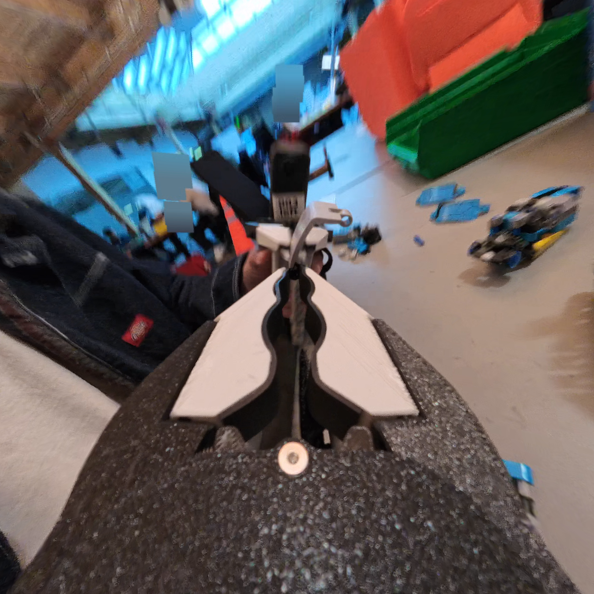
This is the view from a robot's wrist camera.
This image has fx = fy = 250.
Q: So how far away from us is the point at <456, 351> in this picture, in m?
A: That's 0.215 m.
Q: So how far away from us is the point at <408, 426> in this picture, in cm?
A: That's 6.1 cm.
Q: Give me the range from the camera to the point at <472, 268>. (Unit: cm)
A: Maybe 27.2 cm.
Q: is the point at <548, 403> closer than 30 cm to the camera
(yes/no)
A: Yes
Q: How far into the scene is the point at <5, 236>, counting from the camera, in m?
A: Around 0.268 m.
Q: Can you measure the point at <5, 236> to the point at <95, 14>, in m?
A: Best guess: 5.666 m.
